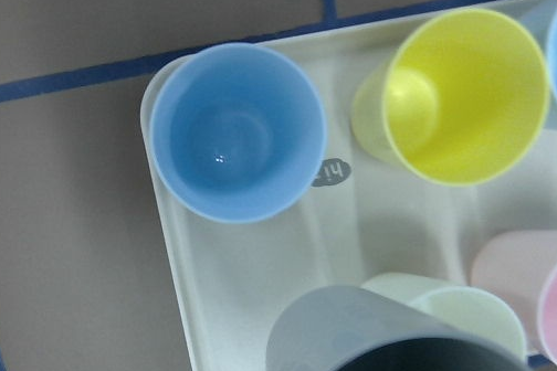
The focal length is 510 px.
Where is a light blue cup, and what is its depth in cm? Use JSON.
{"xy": [239, 126], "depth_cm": 29.6}
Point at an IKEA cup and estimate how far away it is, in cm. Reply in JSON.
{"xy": [472, 310], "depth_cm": 24.8}
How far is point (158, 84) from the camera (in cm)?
28.5
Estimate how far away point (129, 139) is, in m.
0.298
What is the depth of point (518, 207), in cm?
32.0
